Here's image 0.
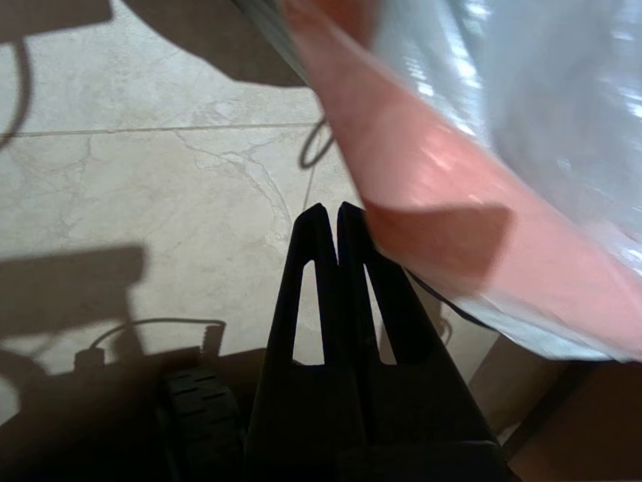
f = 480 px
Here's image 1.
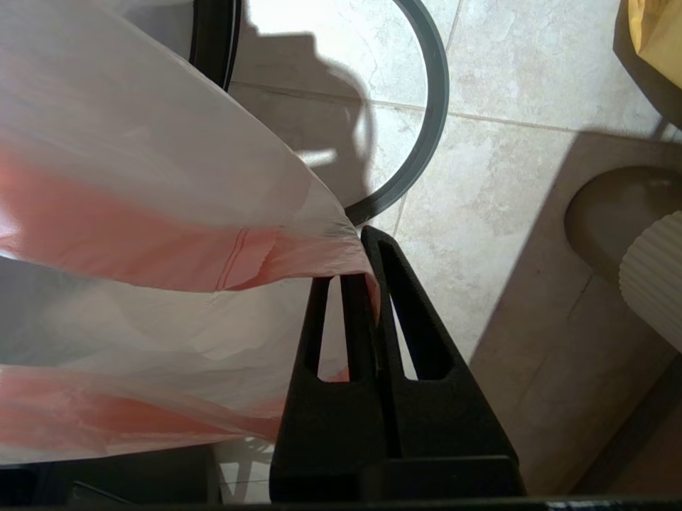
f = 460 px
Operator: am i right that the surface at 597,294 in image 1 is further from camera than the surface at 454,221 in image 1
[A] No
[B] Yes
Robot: B
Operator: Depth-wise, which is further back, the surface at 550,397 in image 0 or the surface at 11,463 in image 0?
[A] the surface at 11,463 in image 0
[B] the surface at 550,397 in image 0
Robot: B
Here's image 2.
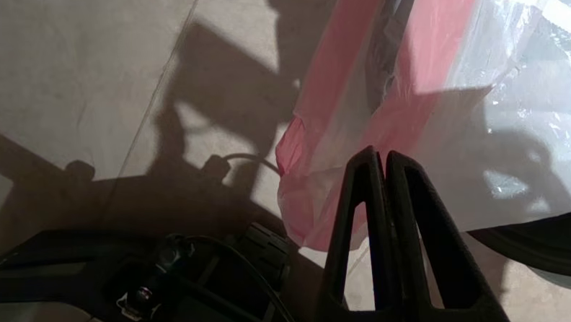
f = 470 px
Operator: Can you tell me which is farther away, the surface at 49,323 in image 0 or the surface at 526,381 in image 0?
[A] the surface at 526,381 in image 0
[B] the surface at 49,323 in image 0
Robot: A
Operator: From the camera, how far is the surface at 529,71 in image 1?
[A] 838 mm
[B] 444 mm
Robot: B
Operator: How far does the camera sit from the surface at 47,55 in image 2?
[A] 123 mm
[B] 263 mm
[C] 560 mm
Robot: C
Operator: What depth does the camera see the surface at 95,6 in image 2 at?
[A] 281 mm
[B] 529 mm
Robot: B
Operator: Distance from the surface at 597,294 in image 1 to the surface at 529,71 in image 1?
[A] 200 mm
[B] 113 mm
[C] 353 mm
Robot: C
